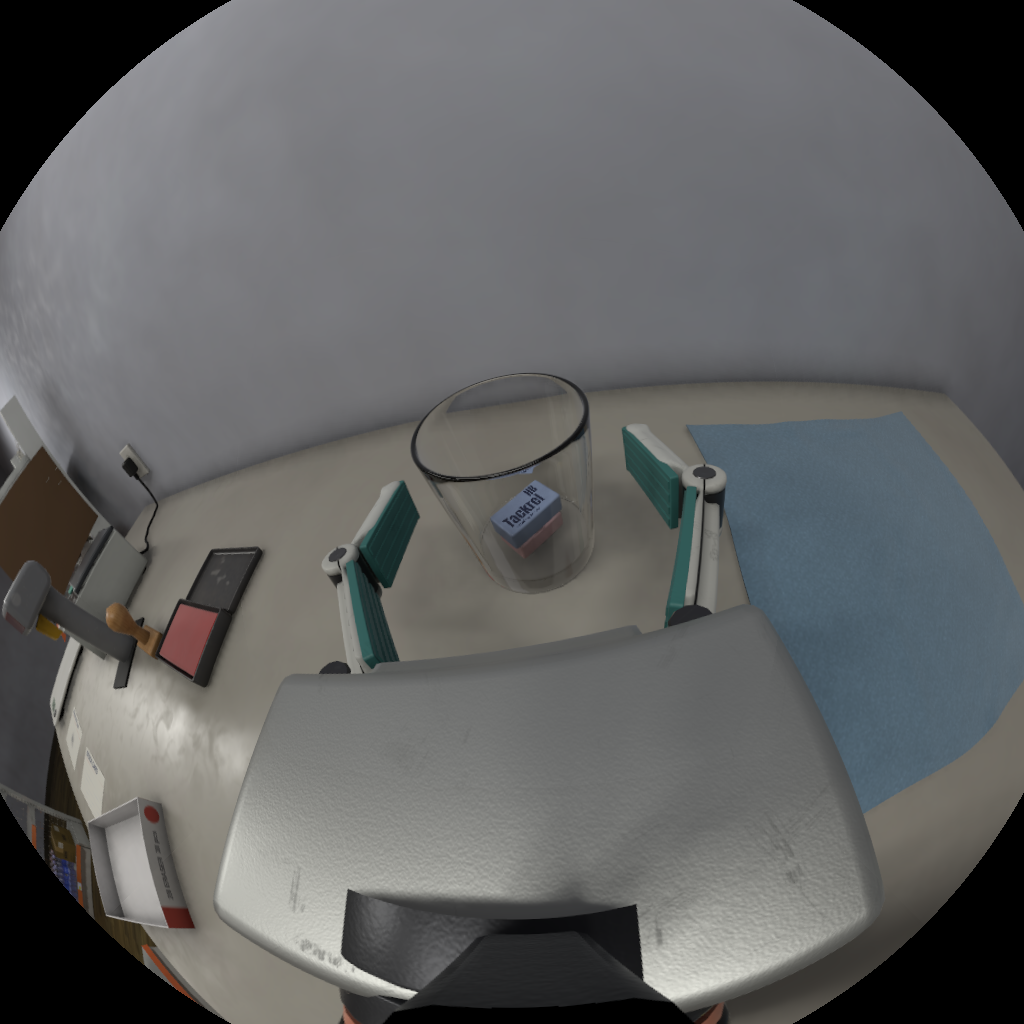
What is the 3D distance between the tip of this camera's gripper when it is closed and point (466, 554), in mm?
71

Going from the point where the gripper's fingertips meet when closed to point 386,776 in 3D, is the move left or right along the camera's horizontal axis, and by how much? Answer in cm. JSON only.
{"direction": "left", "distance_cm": 2.0}

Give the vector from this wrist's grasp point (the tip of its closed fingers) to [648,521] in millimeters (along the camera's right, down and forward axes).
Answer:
(81, 21, 31)

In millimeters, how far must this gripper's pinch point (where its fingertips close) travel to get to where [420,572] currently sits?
94

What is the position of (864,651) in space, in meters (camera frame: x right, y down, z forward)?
(0.185, 0.073, 0.107)

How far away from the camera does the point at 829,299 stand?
0.189 metres

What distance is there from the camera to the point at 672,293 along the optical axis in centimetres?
23.3

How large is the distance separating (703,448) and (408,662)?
0.243 m

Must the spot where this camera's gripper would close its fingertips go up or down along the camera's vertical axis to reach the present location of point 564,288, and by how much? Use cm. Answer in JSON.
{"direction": "up", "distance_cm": 16.7}

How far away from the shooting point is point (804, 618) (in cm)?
13.3

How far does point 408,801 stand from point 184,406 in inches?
23.74

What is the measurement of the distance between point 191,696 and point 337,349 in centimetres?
35.6

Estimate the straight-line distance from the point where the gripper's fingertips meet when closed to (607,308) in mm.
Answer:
192

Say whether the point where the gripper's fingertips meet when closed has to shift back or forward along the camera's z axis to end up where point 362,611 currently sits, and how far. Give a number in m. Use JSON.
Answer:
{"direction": "back", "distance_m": 0.073}

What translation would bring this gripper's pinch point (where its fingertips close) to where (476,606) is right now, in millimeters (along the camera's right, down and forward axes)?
(-22, 69, 22)

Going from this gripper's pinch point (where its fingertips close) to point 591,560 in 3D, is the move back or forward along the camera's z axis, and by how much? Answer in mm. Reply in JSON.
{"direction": "forward", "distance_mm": 24}

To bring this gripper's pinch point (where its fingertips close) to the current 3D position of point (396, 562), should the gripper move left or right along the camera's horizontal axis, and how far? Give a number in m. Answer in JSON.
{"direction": "left", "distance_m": 0.054}

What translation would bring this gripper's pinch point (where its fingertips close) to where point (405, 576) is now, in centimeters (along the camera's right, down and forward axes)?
(-7.1, 5.7, 4.9)

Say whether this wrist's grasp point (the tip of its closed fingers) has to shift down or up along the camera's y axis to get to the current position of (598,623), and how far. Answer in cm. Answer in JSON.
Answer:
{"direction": "down", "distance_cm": 7.2}

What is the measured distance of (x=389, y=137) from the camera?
0.146 meters
